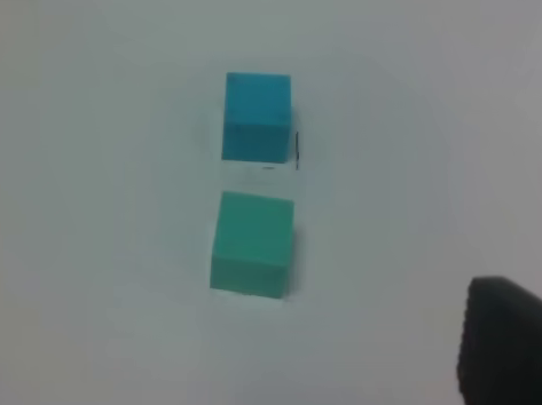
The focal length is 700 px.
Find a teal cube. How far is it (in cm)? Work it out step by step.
Position in the image: (253, 244)
Endpoints: (247, 294), (261, 196)
Size in pixels = sqrt((261 - 247)^2 + (294 - 196)^2) = 99 px
Actual size: about 5.4 cm
Distance = focal length * actual size / size in pixels = 700 * 5.4 / 99 = 38.2 cm
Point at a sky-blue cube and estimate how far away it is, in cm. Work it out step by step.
Position in the image: (257, 114)
Endpoints: (256, 160), (261, 73)
Size in pixels = sqrt((261 - 256)^2 + (160 - 73)^2) = 87 px
Actual size: about 5.5 cm
Distance = focal length * actual size / size in pixels = 700 * 5.5 / 87 = 44.3 cm
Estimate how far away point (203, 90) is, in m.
0.48
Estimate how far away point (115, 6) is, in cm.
52.8
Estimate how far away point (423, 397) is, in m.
0.35
